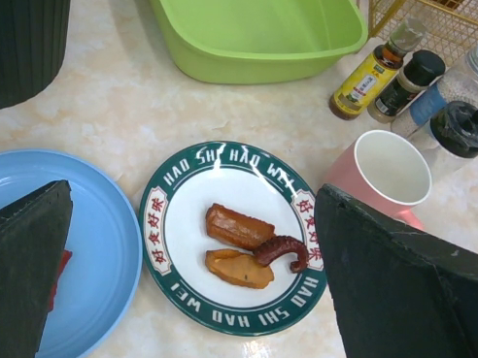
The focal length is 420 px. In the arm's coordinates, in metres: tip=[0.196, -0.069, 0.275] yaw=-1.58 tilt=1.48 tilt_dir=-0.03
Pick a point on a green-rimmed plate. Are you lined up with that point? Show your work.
Green-rimmed plate: pixel (222, 173)
Going straight down, the gripper lands at: (121, 332)
Gap right in the image ~ 0.094 m
Gap up in the image ~ 0.165 m
Image right, in the arm's axes = (cos(yaw), sin(yaw)) = (cos(-1.58), sin(-1.58)) = (-0.009, -1.000)
Image up, in the arm's axes = (-sin(yaw), cos(yaw)) = (1.000, -0.009)
Move = gap right * image right + gap up * image up = 0.094 * (-0.009, -1.000) + 0.165 * (1.000, -0.009) = (0.164, -0.095) m
Goal = tip + move = (0.196, -0.069) + (0.164, -0.095) = (0.360, -0.164) m
Length of the move = sqrt(0.164**2 + (-0.095)**2) = 0.190 m
Lined up (within 0.02 m)? 0.190 >= 0.02, so no
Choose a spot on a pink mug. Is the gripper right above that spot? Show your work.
Pink mug: pixel (380, 173)
Going straight down, the gripper lands at: (121, 332)
Gap right in the image ~ 0.252 m
Gap up in the image ~ 0.155 m
Image right, in the arm's axes = (cos(yaw), sin(yaw)) = (cos(-1.58), sin(-1.58)) = (-0.009, -1.000)
Image up, in the arm's axes = (-sin(yaw), cos(yaw)) = (1.000, -0.009)
Move = gap right * image right + gap up * image up = 0.252 * (-0.009, -1.000) + 0.155 * (1.000, -0.009) = (0.153, -0.253) m
Goal = tip + move = (0.196, -0.069) + (0.153, -0.253) = (0.349, -0.322) m
Length of the move = sqrt(0.153**2 + (-0.253)**2) = 0.296 m
Lined up (within 0.02 m)? 0.296 >= 0.02, so no
